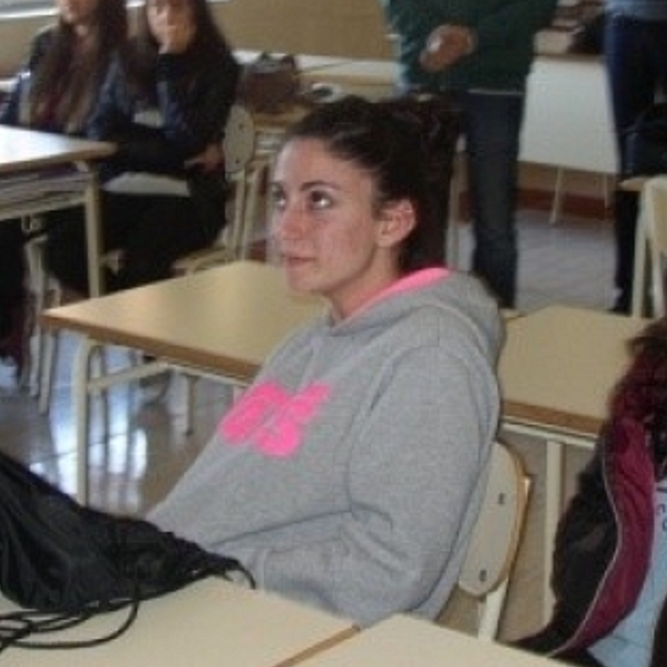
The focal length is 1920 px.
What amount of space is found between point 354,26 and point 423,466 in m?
6.26

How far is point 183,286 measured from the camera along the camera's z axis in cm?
373

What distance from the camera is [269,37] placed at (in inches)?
311

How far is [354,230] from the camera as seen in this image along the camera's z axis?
2403mm

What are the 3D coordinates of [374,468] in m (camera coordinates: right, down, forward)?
(0.05, 0.15, 2.21)

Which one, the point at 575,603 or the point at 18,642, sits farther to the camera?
the point at 575,603

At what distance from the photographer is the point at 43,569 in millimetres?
2010

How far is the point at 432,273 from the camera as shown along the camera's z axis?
93.5 inches

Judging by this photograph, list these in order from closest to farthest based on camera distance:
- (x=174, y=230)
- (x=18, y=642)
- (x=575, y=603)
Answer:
(x=18, y=642) → (x=575, y=603) → (x=174, y=230)

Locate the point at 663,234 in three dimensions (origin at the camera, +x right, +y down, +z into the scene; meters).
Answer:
(0.75, -0.22, 4.36)

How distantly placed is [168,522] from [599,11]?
19.5 feet

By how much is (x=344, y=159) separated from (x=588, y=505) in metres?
0.52

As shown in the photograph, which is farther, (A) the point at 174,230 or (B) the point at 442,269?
(A) the point at 174,230

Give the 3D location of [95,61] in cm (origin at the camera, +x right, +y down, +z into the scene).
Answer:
(-68, -78, 545)

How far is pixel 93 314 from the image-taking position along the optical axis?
11.5ft

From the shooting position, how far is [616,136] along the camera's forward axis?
5.89m

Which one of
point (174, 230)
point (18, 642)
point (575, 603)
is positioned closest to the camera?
point (18, 642)

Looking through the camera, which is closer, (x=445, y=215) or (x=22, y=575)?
(x=22, y=575)

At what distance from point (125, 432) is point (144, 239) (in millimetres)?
515

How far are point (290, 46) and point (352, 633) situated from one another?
244 inches

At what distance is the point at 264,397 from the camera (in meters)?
2.45

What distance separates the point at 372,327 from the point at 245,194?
3.14m

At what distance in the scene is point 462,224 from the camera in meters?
7.78
